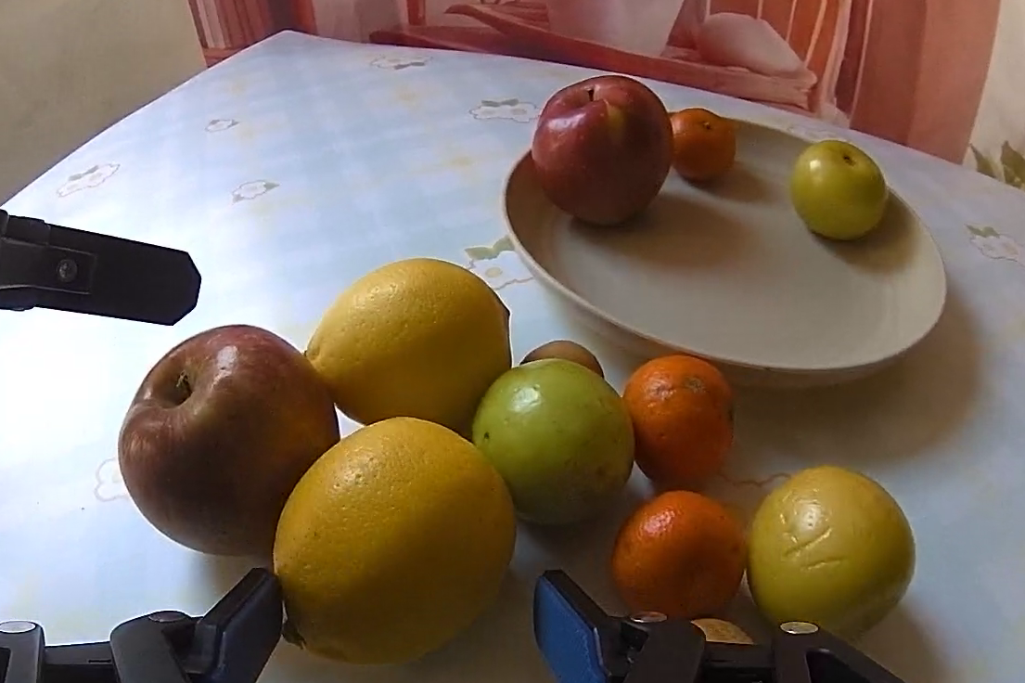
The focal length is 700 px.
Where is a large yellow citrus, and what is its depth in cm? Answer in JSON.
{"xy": [396, 540], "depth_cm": 12.8}
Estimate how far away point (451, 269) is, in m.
0.21
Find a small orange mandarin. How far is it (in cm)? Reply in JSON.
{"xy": [675, 554], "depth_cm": 16.0}
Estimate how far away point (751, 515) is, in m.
0.20
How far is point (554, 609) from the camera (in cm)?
11.8
